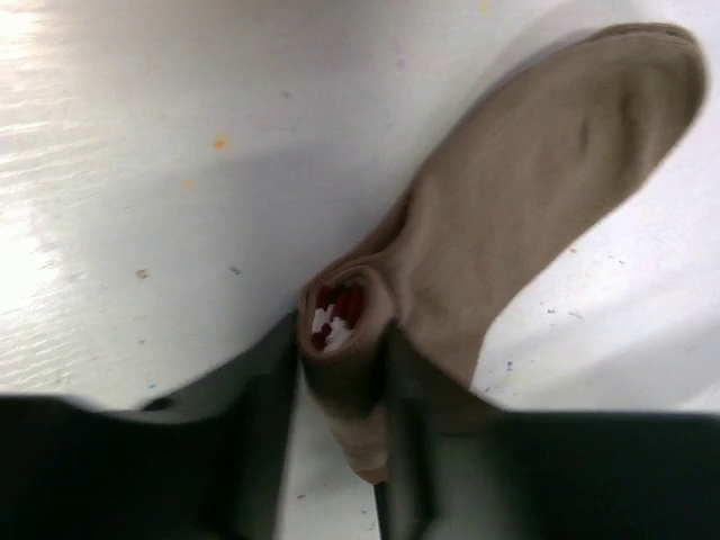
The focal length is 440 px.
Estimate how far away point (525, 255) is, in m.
0.182
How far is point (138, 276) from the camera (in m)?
0.126
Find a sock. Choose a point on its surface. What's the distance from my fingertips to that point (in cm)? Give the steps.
Where the fingertips would meet: at (340, 325), depth ≈ 14.9 cm
Sock: at (540, 191), depth ≈ 16.8 cm
Ahead = object depth - fingertip depth = 16.8 - 14.9 = 1.9 cm
Right of the fingertips ≈ 7.6 cm
Down from the fingertips ≈ -4.9 cm
Straight-line distance = sqrt(ahead^2 + right^2 + down^2) = sqrt(1.9^2 + 7.6^2 + (-4.9)^2) = 9.2 cm
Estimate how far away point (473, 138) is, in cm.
14.7
